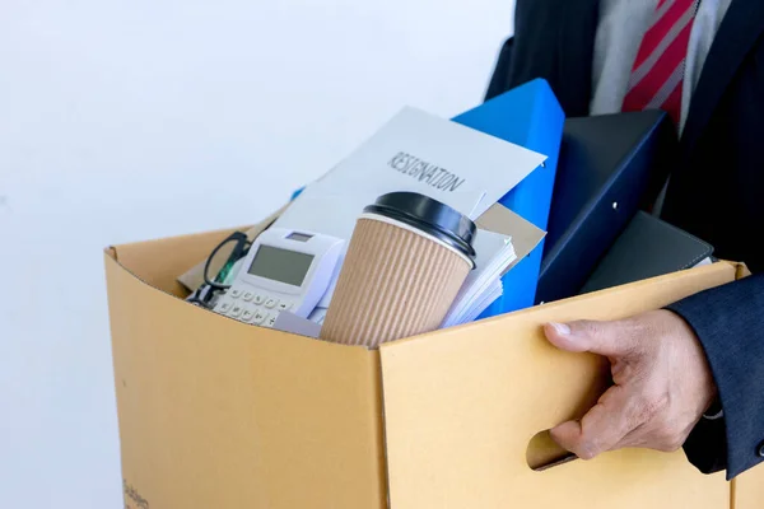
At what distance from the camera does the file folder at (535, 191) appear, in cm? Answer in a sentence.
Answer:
The depth of the file folder at (535, 191) is 107.1 centimetres.
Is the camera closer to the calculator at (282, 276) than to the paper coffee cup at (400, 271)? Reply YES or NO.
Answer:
NO
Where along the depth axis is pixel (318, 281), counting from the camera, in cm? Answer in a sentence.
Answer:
In camera coordinates, pixel (318, 281) has a depth of 101.0 centimetres.
